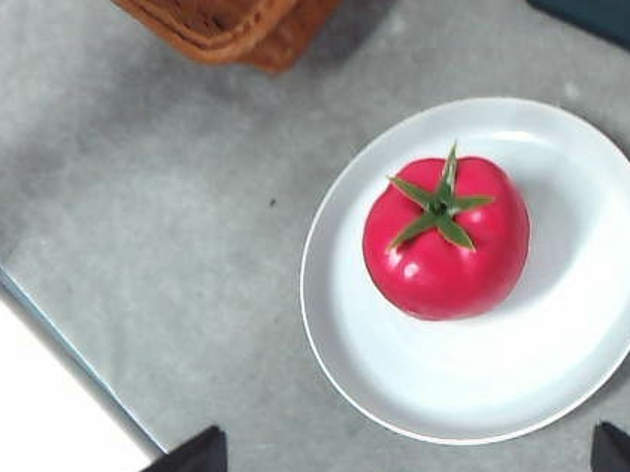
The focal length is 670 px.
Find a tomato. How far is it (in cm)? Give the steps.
Pixel: (448, 226)
Endpoints: (410, 312), (486, 160)
Apparent size = √((486 − 410)² + (312 − 160)²) = 170 px
Physical size ≈ 7.7 cm
Distance = focal length × physical size ÷ apparent size = 670 × 7.7 ÷ 170 = 30.3 cm
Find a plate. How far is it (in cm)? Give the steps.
Pixel: (488, 377)
Endpoints: (348, 400), (608, 139)
Apparent size = √((608 − 348)² + (400 − 139)²) = 368 px
Physical size ≈ 18.4 cm
Distance = focal length × physical size ÷ apparent size = 670 × 18.4 ÷ 368 = 33.5 cm
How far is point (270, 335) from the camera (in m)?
0.39
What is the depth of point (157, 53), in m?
0.49
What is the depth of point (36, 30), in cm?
55.0
